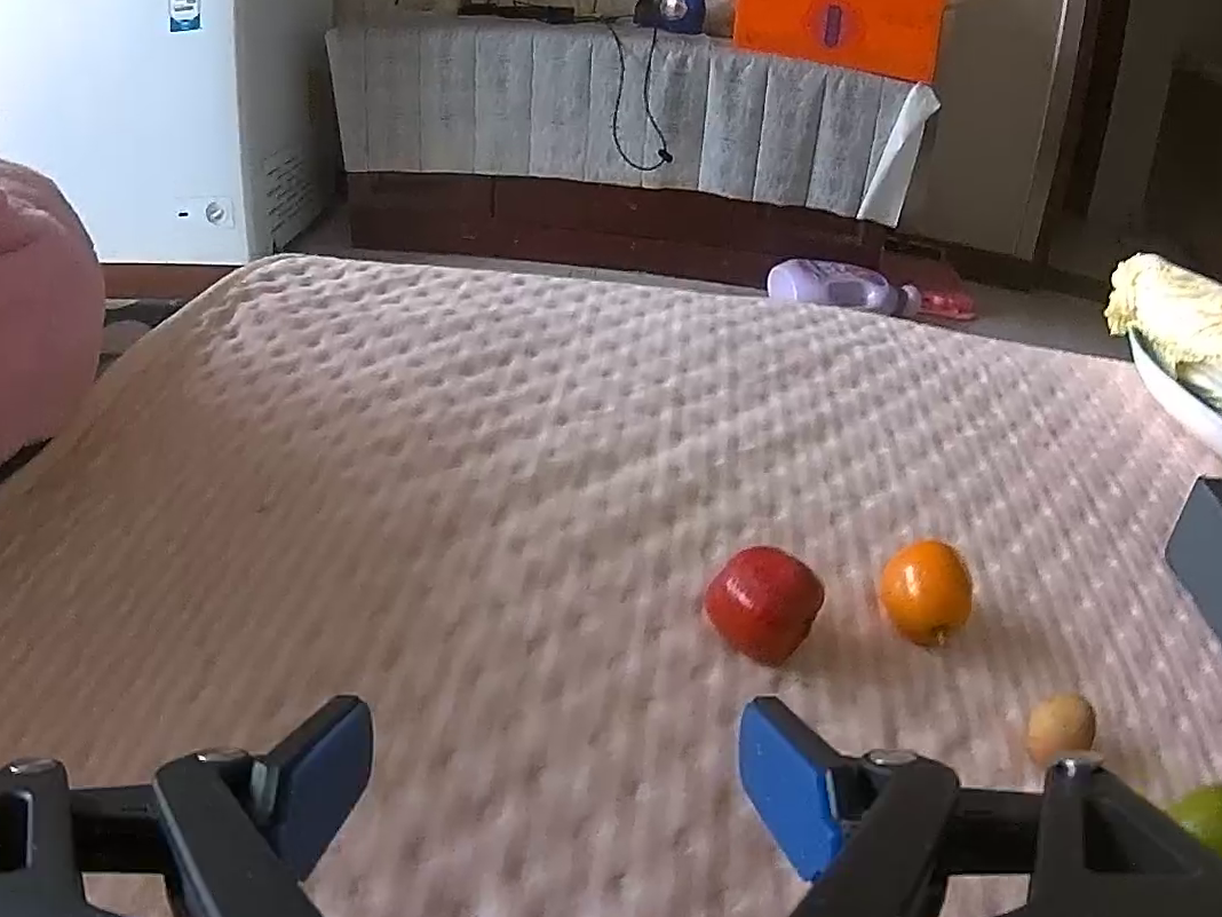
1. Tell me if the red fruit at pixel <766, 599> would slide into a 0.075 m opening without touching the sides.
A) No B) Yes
B
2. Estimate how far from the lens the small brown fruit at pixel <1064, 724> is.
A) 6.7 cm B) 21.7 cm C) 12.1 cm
B
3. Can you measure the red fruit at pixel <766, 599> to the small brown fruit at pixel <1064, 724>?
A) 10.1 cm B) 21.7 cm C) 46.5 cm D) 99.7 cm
A
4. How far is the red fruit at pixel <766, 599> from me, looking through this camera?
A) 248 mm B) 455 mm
A
